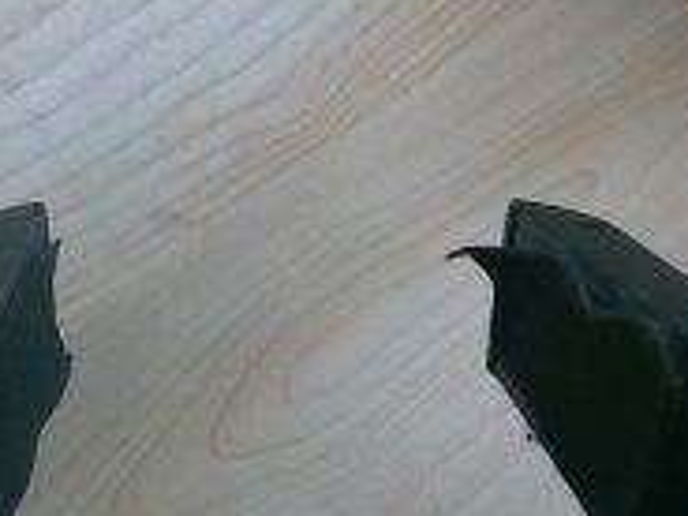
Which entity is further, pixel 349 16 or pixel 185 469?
pixel 349 16

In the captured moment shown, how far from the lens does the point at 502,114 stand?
0.742 ft

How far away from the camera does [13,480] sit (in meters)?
0.082

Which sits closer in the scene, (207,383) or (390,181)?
(207,383)

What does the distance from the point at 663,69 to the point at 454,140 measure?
0.222ft

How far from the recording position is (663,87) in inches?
9.52

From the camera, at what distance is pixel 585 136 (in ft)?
0.759

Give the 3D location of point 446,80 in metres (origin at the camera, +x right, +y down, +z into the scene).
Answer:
(0.026, -0.047, 0.224)

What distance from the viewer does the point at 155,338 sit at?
187 millimetres

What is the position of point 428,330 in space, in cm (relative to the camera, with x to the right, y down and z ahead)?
(2.0, 1.8, 20.7)

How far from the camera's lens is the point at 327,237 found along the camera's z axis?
0.204m

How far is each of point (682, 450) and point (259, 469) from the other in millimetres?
123

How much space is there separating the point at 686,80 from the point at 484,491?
0.130m

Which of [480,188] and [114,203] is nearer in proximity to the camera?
[114,203]

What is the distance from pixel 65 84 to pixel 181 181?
0.123 feet

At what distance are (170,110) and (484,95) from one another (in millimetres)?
84

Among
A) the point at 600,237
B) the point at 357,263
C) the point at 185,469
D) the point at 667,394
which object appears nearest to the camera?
the point at 667,394

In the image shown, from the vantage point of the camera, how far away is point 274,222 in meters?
0.201

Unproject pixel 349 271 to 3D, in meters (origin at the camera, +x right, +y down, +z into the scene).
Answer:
(0.001, 0.003, 0.204)

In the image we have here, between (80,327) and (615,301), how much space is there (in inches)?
5.09

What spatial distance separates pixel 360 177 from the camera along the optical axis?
21.1cm

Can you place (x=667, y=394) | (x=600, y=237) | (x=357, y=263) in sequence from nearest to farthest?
(x=667, y=394) → (x=600, y=237) → (x=357, y=263)

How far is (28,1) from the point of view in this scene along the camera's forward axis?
0.196 metres
